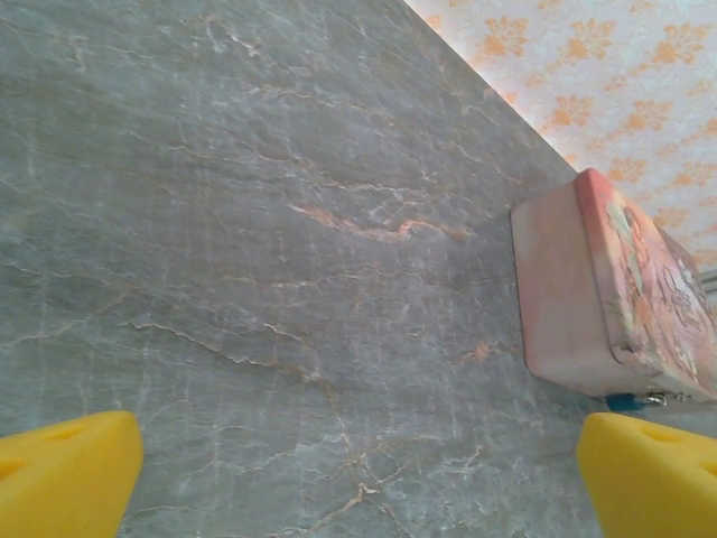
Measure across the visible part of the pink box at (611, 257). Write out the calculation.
Actual span ≈ 19.1 cm
Edge pixels: (604, 178), (625, 392)
Apparent span = sqrt((625 - 604)^2 + (392 - 178)^2) = 215 px
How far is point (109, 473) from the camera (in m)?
0.084
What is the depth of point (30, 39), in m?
0.208
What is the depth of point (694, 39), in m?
0.478
